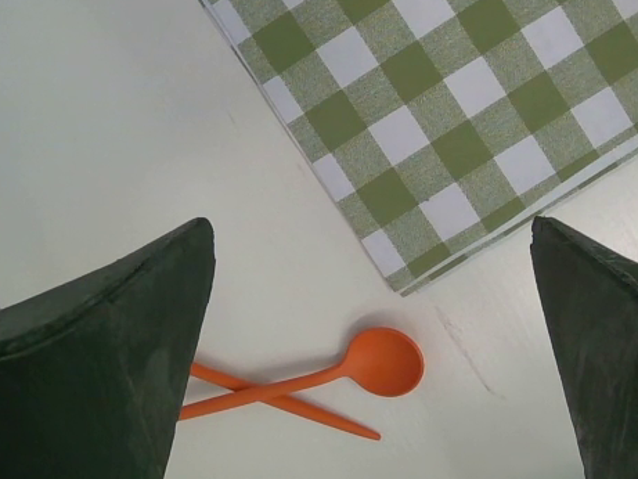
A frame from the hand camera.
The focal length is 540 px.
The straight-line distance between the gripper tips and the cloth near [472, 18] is 17.5 cm.
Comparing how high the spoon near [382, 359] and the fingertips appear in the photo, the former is lower.
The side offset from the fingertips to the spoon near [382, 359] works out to 0.4 cm to the right.
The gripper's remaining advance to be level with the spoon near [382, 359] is 2.9 cm.
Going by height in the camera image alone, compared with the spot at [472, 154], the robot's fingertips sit lower.
